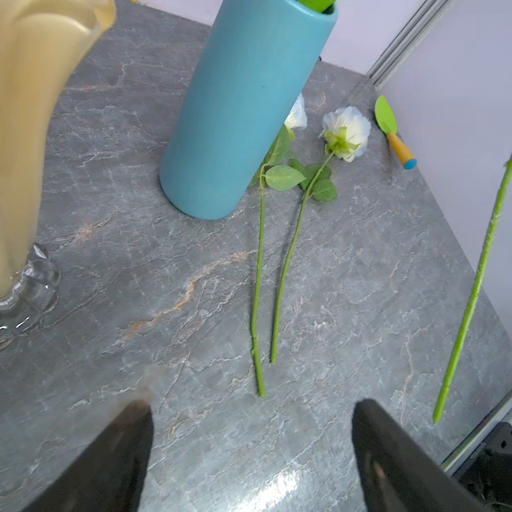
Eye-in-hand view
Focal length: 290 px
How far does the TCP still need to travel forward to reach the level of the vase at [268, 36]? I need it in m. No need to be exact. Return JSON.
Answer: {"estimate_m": 0.16}
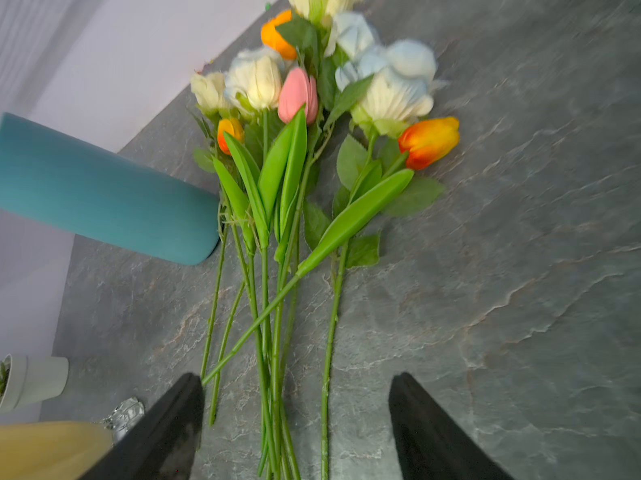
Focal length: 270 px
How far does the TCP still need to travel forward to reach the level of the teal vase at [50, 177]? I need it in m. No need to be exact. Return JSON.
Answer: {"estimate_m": 0.16}
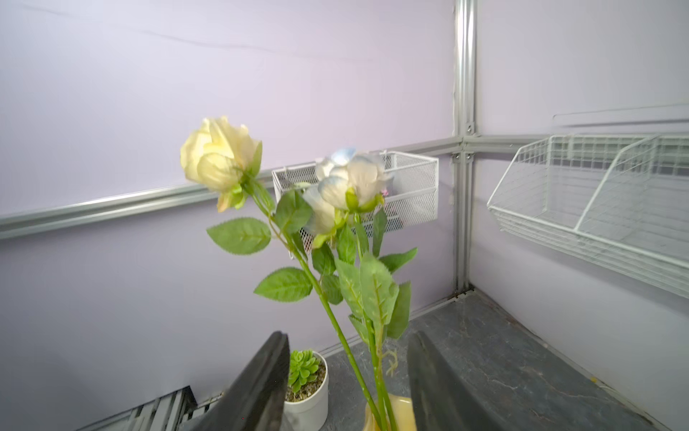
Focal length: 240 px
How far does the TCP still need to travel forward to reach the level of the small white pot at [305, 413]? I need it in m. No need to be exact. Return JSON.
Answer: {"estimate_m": 0.14}
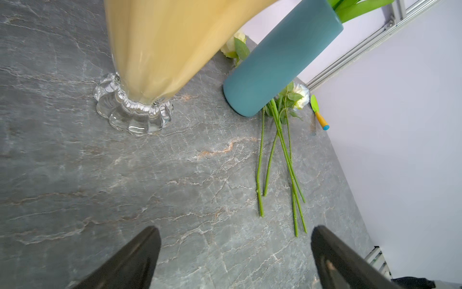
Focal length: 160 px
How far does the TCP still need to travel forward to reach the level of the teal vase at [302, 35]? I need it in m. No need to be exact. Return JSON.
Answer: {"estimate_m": 0.22}
